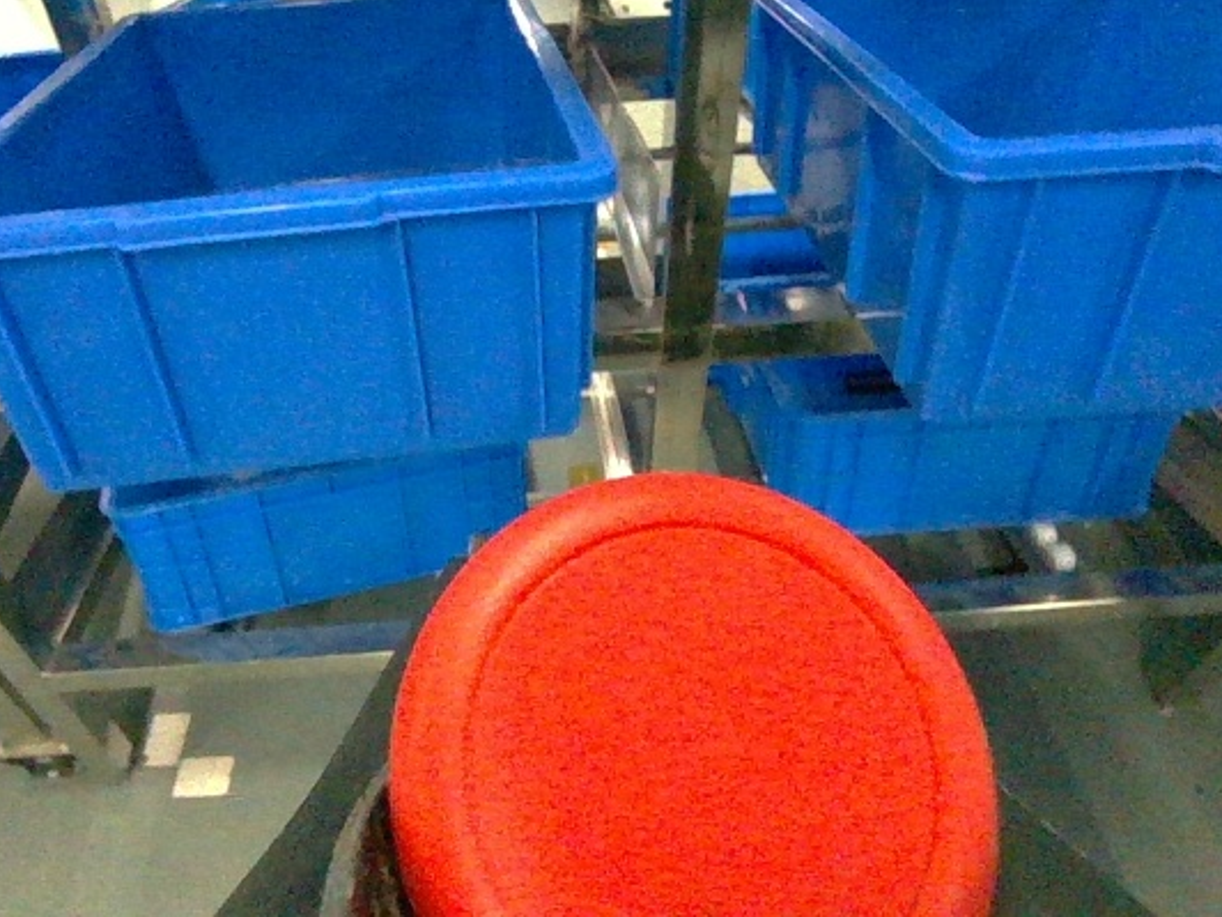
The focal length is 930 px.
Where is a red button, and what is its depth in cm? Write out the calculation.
Position in the image: (692, 713)
Endpoints: (398, 694), (972, 694)
Apparent size = 972 - 398 = 574 px
Real size ~ 4.1 cm
Distance = focal length * real size / apparent size = 930 * 4.1 / 574 = 6.6 cm
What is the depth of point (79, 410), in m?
0.496
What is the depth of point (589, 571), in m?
0.067
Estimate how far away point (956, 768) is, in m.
0.062
